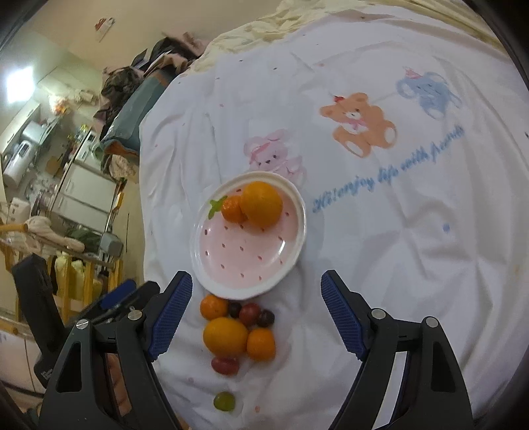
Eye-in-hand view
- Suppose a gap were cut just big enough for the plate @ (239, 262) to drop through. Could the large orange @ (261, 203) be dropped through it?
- Yes
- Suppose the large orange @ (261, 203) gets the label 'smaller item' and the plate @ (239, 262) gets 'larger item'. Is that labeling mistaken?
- No
